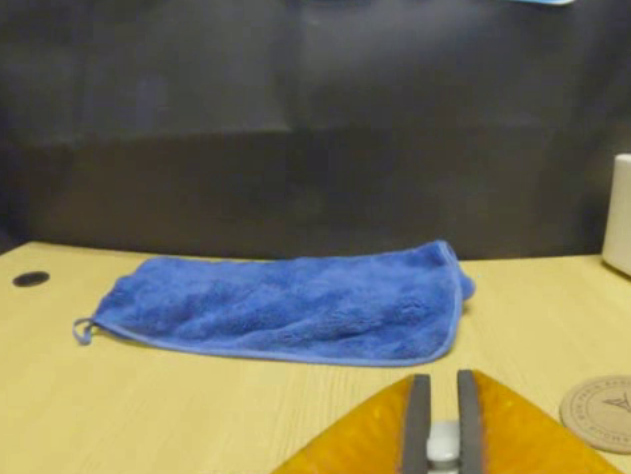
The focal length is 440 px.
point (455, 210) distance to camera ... 53.9 cm
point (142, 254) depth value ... 67.9 cm
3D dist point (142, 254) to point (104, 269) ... 8.6 cm
